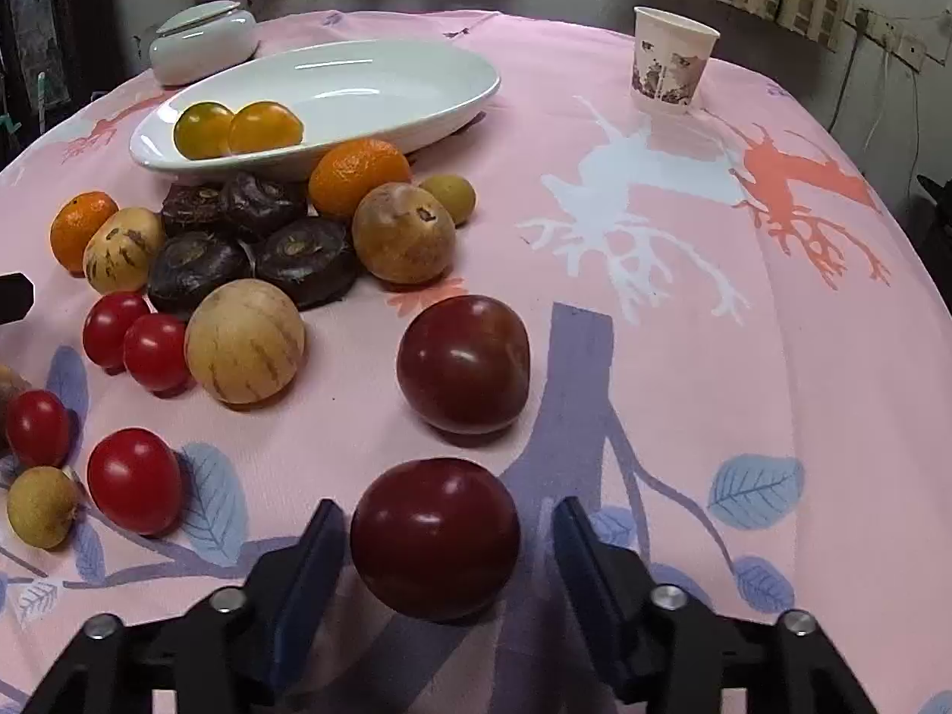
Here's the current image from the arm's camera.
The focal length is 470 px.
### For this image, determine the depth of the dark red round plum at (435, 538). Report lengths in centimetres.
9.3 centimetres.

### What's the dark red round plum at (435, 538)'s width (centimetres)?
3.9 centimetres.

